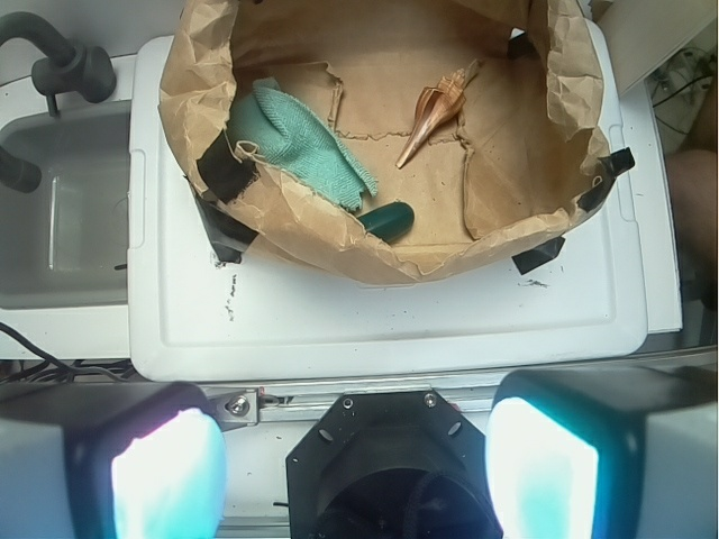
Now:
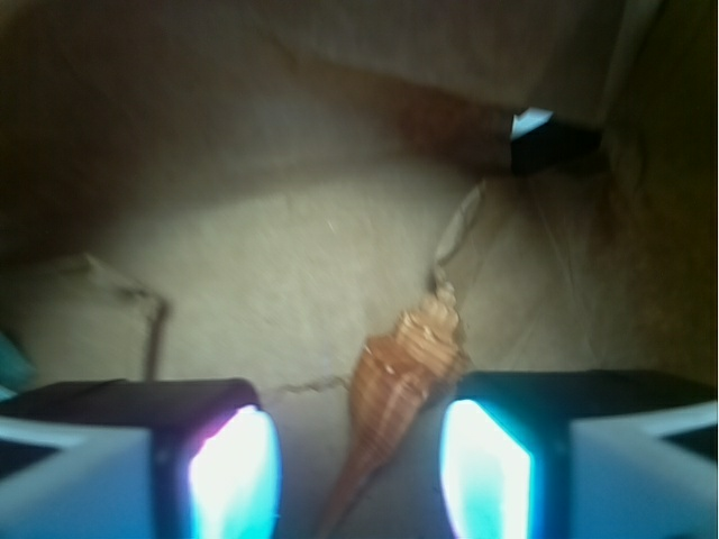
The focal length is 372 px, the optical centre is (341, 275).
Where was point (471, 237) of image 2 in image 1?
[475, 82]
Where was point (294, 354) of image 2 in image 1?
[393, 120]
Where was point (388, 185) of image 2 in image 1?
[446, 54]
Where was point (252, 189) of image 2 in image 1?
[385, 47]
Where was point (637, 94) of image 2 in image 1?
[534, 21]
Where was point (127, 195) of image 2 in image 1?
[332, 41]
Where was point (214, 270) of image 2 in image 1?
[364, 80]
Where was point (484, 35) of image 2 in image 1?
out of view
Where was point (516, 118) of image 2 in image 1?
[513, 30]
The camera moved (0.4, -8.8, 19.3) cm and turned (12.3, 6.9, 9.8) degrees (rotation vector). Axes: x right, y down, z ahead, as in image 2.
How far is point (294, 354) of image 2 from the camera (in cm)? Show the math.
Same point in image 1: (393, 120)
Lens distortion: small
Without the rotation = (393, 120) rotated by (-12.3, -6.9, -9.8) degrees = (327, 205)
Disparity in y = 205 - 354 = -149 px
Pixels from centre = 205 - 275 = -70 px
Depth = (focal length * move down - pixels from centre * move ahead) / disparity = (372 * (-8.8) - (-70) * 19.3) / (-149) = (-3273.6 - (-1351)) / (-149) = -1922.6 / (-149) = 12.9 cm
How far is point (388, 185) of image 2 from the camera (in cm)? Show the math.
Same point in image 1: (446, 54)
Lens distortion: too large to triangulate
Depth by eye ~ 14.1 cm
